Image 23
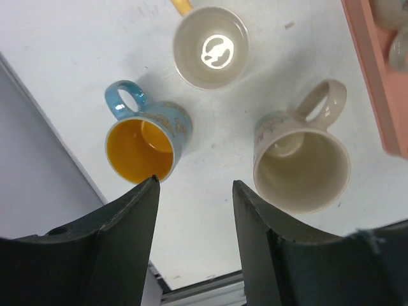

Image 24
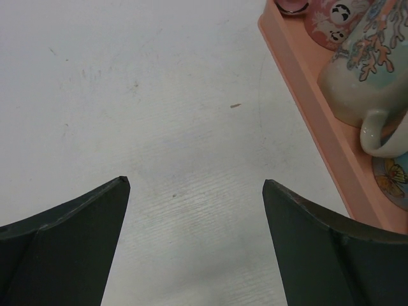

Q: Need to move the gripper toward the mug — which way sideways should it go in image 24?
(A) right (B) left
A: A
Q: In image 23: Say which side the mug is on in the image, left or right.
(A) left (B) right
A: B
